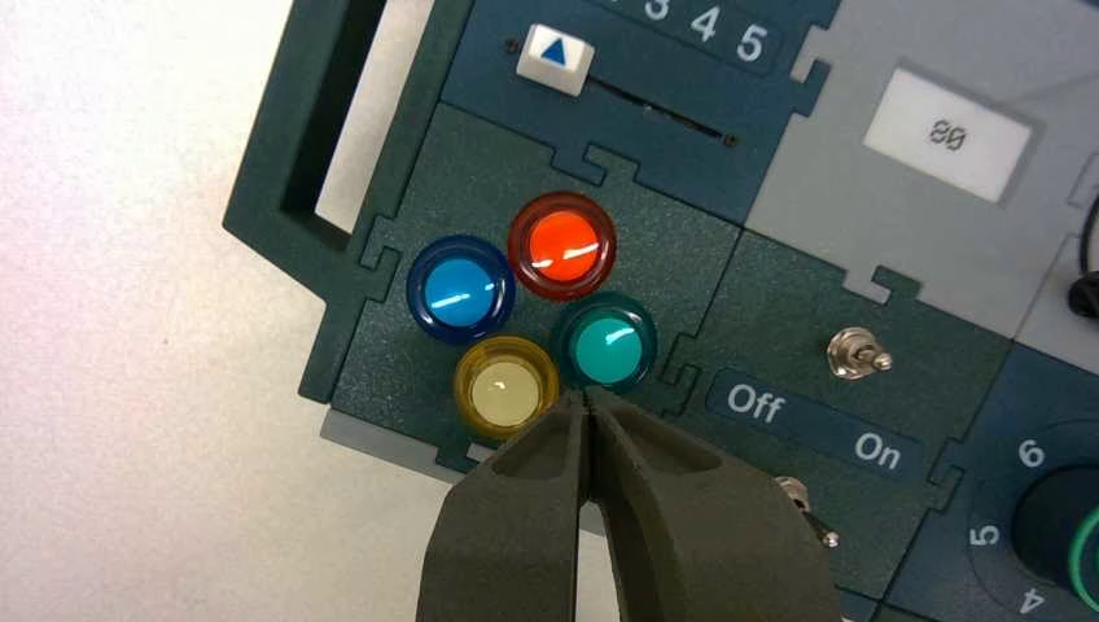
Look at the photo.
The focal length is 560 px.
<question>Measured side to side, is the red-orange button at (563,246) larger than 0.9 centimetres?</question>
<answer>yes</answer>
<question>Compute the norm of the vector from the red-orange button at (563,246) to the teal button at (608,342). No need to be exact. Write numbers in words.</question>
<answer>three centimetres</answer>
